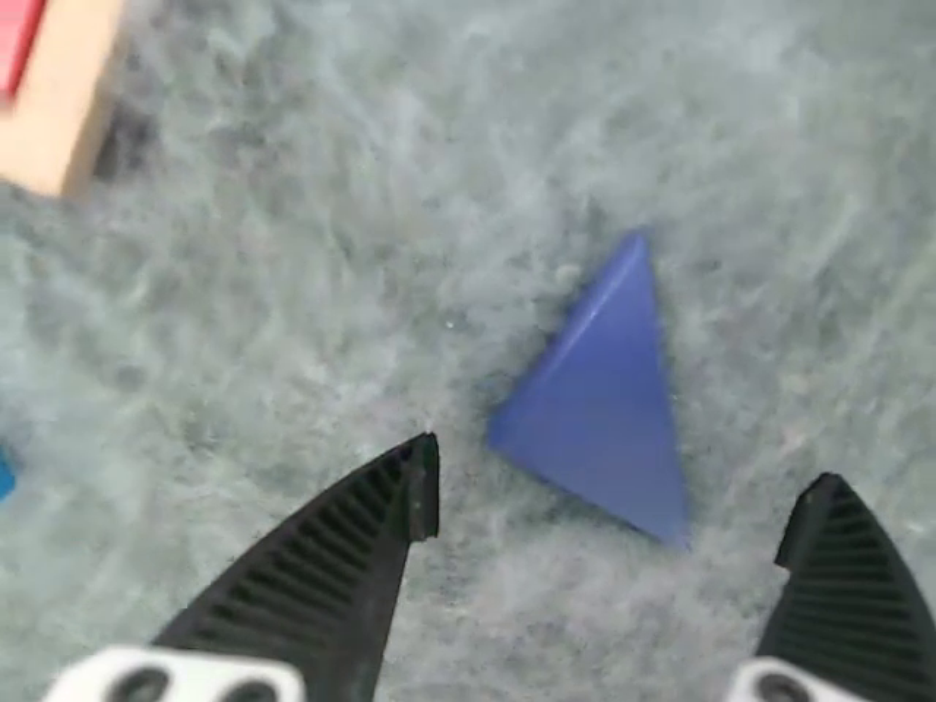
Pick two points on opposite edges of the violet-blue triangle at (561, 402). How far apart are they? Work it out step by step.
Real size ≈ 3.2 cm
Endpoints: (495, 412), (669, 386)
Apparent size = √((669 − 495)² + (412 − 386)²) = 176 px
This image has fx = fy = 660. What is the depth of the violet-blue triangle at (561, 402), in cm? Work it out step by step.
Depth = focal length × real size ÷ apparent size = 660 × 3.2 ÷ 176 = 12.0 cm
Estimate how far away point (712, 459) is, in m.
0.132
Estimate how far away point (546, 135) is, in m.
0.107
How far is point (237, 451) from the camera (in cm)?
12.9
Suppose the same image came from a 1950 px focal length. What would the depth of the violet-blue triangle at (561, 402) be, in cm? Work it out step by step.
Depth = focal length × real size ÷ apparent size = 1950 × 3.2 ÷ 176 = 35.5 cm
